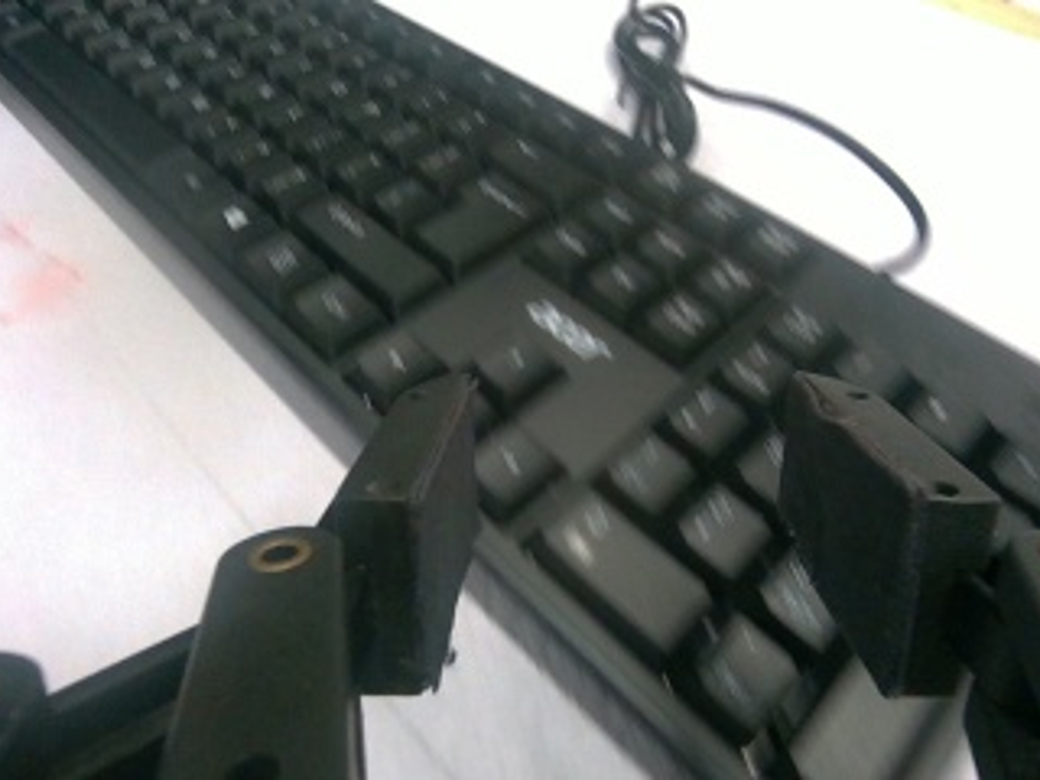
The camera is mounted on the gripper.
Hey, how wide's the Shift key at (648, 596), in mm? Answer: 17 mm
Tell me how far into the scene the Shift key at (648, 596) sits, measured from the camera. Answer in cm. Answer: 12.9 cm
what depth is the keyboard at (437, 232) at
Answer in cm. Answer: 19.0 cm
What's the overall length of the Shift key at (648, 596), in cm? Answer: 3.2 cm
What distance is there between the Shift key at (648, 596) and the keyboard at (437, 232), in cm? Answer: 11.2 cm
